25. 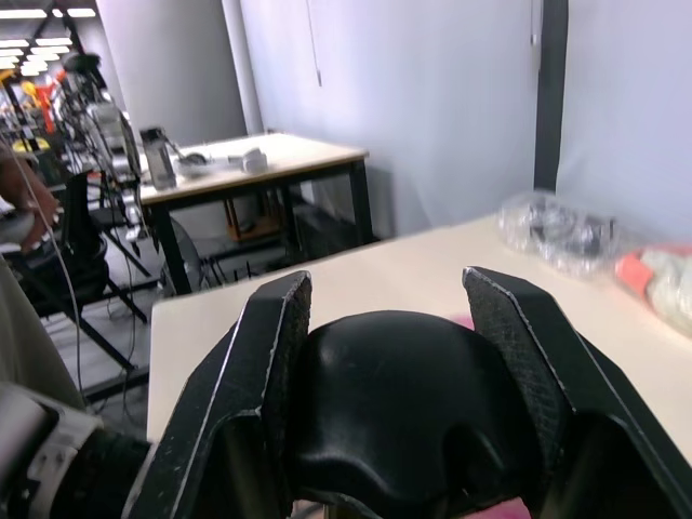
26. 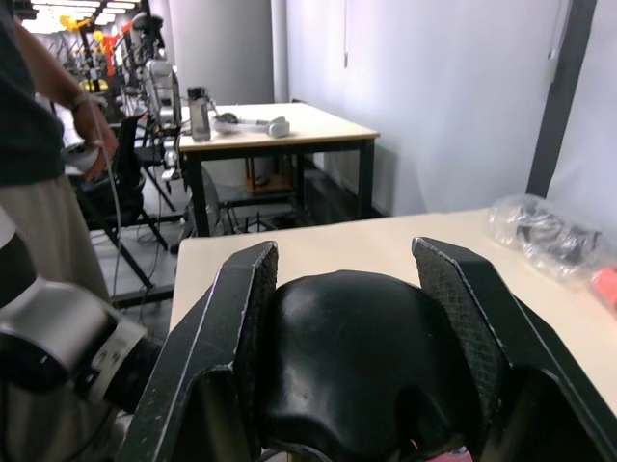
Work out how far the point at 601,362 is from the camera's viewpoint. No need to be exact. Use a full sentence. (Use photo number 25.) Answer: The point at 601,362 is at a depth of 6 cm.
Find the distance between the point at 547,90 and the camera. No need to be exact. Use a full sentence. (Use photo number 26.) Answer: The camera sees the point at 547,90 at a depth of 93 cm.
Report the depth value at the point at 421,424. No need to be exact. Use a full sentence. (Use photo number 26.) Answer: The estimated depth of the point at 421,424 from the camera is 6 cm.
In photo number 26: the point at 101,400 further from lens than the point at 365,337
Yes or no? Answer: yes
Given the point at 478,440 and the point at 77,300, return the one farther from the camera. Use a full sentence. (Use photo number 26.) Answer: In terms of distance to the camera, between the point at 478,440 and the point at 77,300 the larger belongs to the point at 77,300.
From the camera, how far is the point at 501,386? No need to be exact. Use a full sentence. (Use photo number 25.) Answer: The picture puts the point at 501,386 at a depth of 7 cm.
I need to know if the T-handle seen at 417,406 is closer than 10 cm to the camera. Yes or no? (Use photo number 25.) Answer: yes
